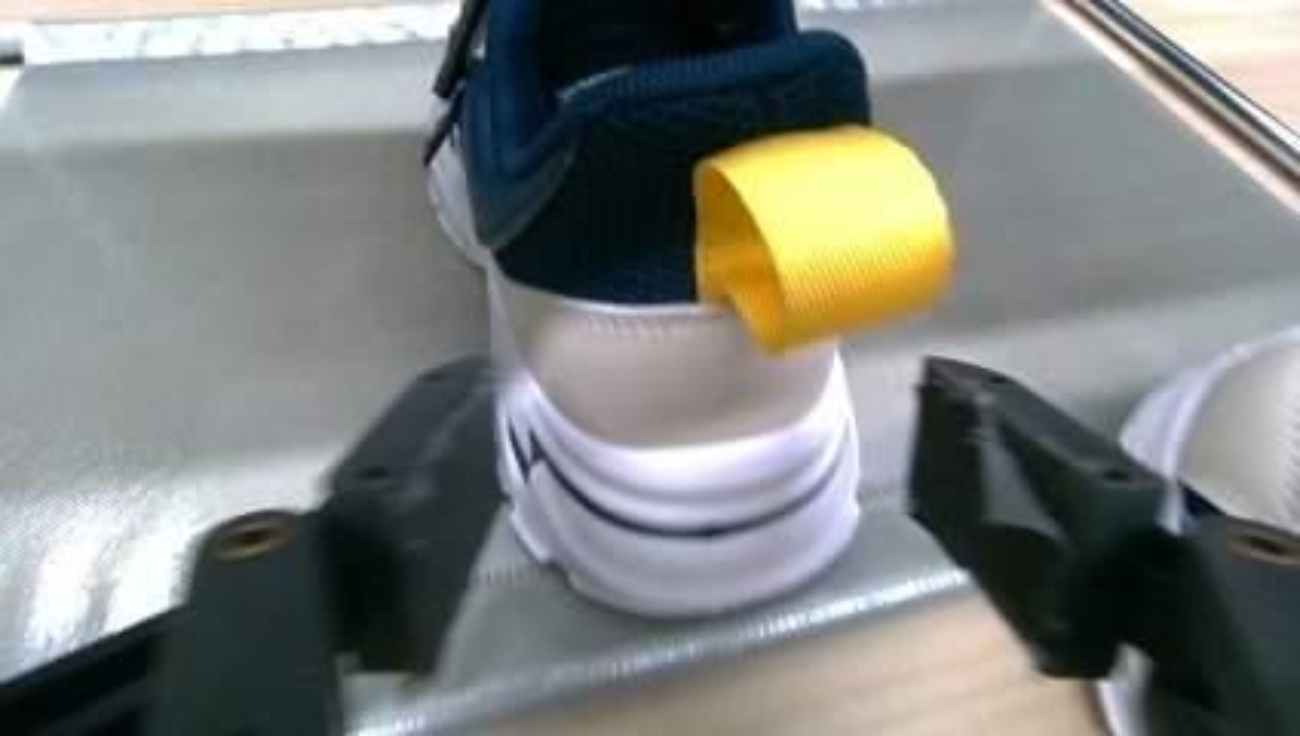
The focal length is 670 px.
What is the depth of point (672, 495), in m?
0.12
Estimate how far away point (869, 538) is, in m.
0.15
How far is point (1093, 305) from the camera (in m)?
0.20
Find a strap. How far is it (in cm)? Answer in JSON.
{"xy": [823, 237], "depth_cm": 8.0}
